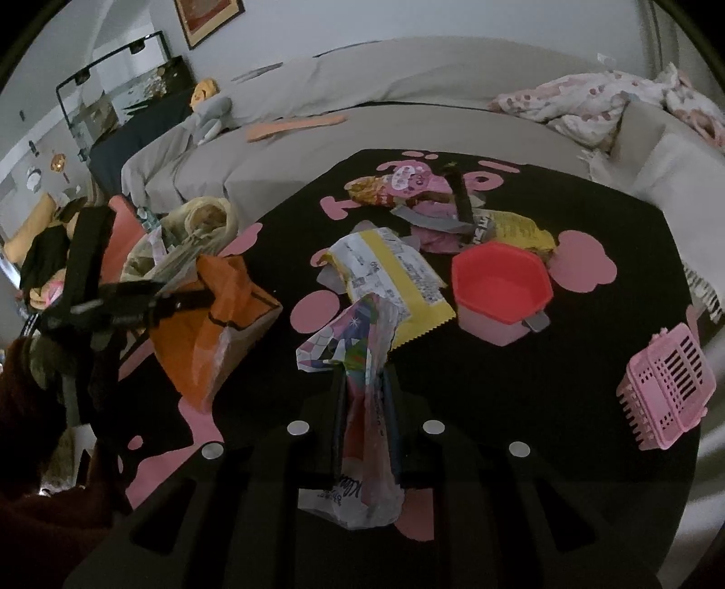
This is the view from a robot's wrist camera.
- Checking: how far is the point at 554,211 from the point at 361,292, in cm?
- The straight-line distance between the point at 554,211 and the point at 361,292 is 23.2 cm.
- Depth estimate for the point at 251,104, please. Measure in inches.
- The distance between the lens and the point at 251,104 is 45.1 in.
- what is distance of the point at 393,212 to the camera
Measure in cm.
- In this image, the depth of the point at 393,212 is roughly 24.6 cm.
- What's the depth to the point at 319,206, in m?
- From the viewpoint of this photo, the point at 319,206 is 0.352 m away.
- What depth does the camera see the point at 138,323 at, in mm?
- From the lens, the point at 138,323 is about 163 mm away.
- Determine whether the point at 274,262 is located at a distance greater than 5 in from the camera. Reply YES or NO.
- YES
